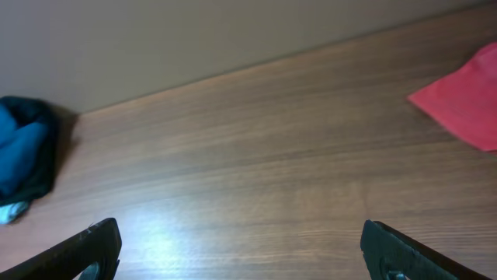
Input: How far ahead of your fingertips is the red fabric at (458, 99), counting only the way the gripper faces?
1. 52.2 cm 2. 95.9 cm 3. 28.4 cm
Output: 3.
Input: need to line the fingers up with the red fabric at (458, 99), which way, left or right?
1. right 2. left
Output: 1.
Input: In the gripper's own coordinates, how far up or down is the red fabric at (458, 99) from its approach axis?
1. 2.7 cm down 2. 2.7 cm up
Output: 1.
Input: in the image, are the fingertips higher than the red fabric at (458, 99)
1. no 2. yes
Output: 1.
